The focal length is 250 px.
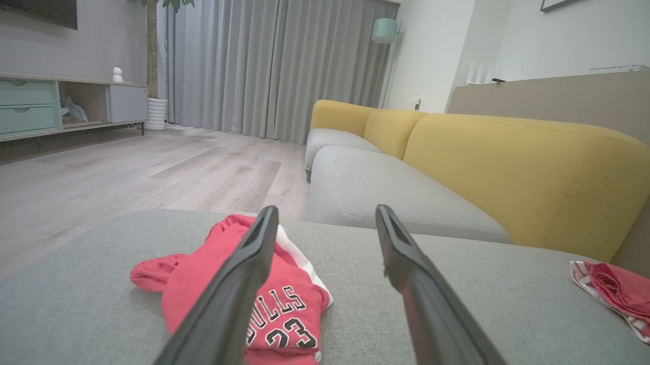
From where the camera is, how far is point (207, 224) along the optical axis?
15.92 inches

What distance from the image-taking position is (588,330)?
0.920ft

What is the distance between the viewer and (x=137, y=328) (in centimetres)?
20.9

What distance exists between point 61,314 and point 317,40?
12.199 feet

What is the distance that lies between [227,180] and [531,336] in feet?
5.485

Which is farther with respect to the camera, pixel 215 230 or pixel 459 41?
pixel 459 41

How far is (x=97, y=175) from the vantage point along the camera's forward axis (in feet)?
4.511

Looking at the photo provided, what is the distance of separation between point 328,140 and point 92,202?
55.72 inches

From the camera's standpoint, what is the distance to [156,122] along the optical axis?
2.746 meters

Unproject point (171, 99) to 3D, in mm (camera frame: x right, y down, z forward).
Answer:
(-2107, -1301, 3335)

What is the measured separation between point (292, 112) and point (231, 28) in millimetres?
1296

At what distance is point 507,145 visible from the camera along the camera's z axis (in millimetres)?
836

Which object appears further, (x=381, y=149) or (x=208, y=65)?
(x=208, y=65)

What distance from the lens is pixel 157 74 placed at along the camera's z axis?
2977 mm

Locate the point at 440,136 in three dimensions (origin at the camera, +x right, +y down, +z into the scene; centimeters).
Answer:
(59.7, -29.9, 127.6)

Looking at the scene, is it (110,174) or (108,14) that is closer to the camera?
(110,174)

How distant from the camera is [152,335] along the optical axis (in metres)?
0.204

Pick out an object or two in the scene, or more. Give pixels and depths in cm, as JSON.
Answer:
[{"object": "jersey", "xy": [290, 304], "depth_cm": 21.7}, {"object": "yellow backrest", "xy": [533, 173], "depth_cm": 71.5}]
